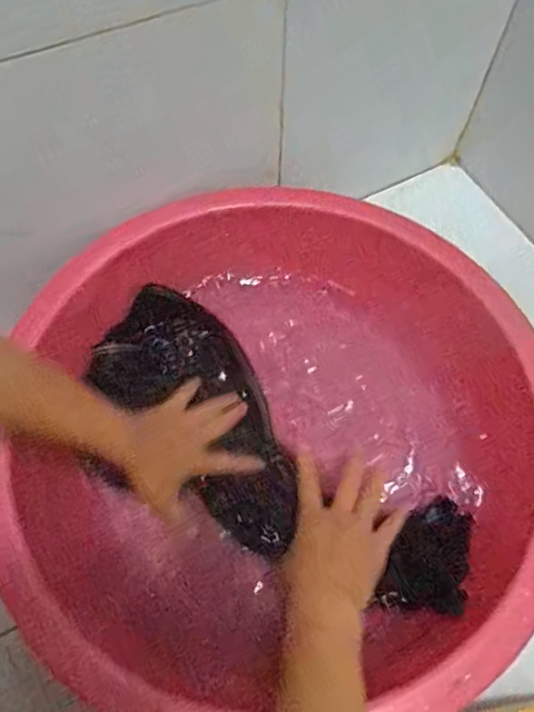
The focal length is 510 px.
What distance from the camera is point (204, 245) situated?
0.60 m

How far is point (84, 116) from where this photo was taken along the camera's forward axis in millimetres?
454

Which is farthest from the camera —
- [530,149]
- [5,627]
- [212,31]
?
[530,149]

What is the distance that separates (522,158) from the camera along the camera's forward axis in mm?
708

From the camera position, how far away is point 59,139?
18.22 inches

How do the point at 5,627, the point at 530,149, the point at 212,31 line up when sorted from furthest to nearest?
the point at 530,149
the point at 5,627
the point at 212,31

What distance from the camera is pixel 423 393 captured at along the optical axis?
1.861ft

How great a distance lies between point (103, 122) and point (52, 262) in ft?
0.54

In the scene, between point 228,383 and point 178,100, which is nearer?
point 178,100

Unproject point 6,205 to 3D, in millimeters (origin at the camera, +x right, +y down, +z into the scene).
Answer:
(-249, -144, 490)

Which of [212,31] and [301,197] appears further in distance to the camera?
[301,197]

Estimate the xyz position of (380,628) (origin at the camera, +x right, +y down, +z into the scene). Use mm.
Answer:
(101, 242, 453)

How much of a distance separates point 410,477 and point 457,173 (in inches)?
19.00

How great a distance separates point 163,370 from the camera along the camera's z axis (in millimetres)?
592

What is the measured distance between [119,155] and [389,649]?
0.52 m

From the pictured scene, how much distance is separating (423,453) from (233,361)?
23.8 centimetres

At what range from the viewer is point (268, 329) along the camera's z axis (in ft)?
2.03

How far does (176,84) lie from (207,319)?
254 mm

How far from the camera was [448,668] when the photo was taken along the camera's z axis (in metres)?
0.38

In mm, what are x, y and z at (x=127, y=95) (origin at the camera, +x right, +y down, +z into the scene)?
(-124, -232, 456)

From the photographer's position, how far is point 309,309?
0.62 metres

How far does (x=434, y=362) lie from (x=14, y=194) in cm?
46.4

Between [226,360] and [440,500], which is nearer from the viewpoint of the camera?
[440,500]
